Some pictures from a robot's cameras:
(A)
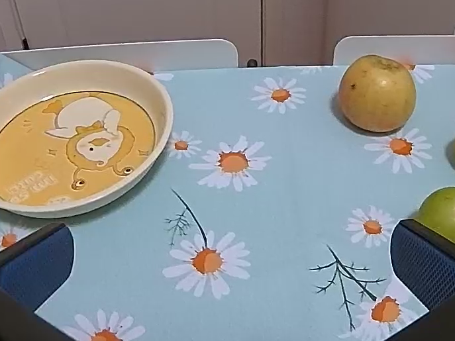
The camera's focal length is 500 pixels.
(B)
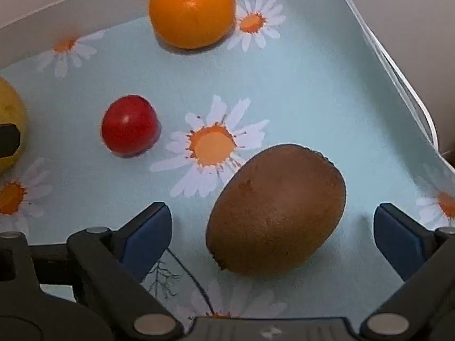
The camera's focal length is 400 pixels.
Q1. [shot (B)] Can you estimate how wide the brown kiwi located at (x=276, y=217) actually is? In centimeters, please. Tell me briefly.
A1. Close to 6.5 cm.

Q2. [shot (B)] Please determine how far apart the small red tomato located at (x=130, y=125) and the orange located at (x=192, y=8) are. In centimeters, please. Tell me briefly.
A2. Approximately 8.6 cm.

